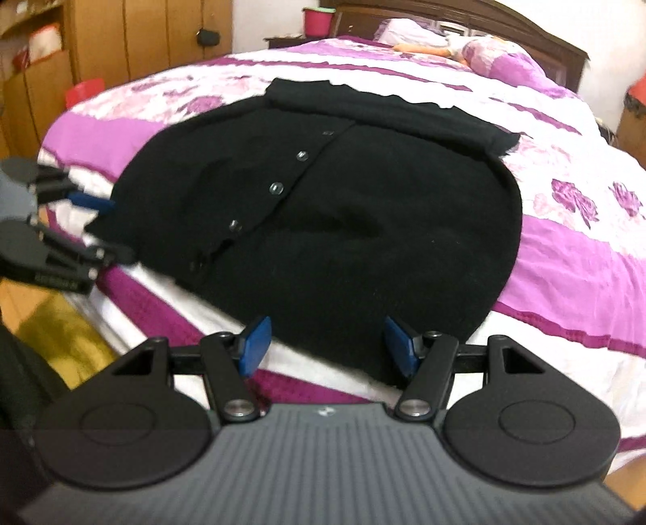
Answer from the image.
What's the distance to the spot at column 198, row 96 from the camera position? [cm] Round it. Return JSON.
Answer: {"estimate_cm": 46}
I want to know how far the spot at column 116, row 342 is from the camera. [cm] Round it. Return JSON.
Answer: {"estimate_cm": 16}
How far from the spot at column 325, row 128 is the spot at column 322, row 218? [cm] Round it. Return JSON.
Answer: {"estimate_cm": 16}
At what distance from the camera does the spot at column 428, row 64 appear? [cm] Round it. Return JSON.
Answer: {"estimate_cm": 106}
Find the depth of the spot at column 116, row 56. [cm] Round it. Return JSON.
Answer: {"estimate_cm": 136}
